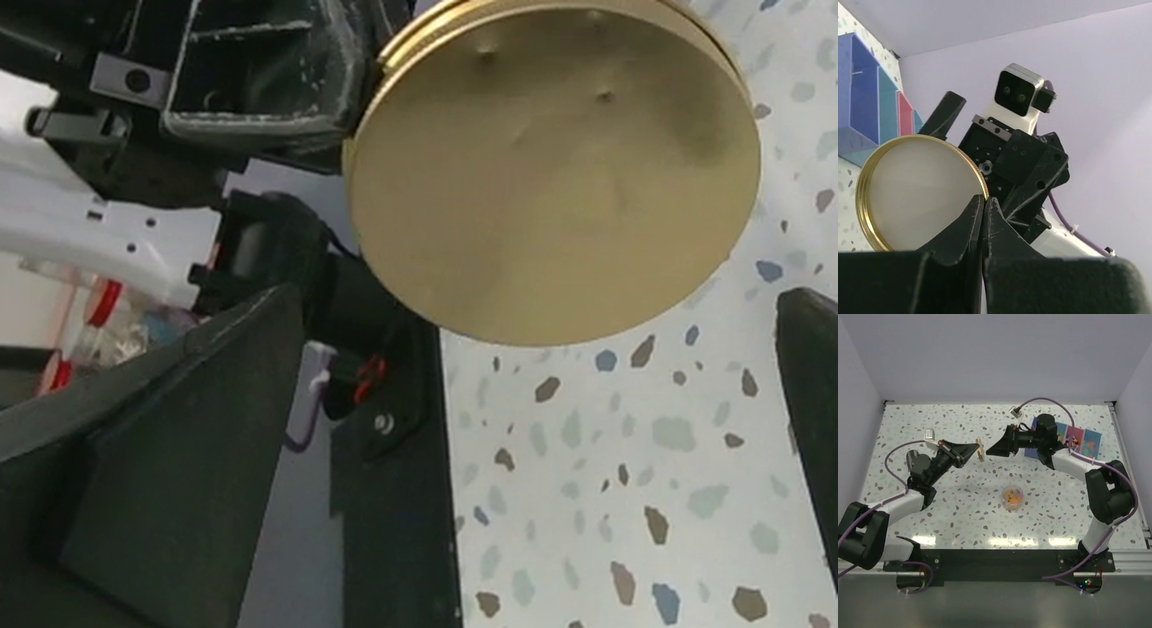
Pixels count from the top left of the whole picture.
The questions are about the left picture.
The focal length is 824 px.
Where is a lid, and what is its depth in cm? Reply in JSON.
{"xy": [559, 185], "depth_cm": 15.9}
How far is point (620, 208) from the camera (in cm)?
16.4
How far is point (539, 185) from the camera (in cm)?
15.8
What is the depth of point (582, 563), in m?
0.389
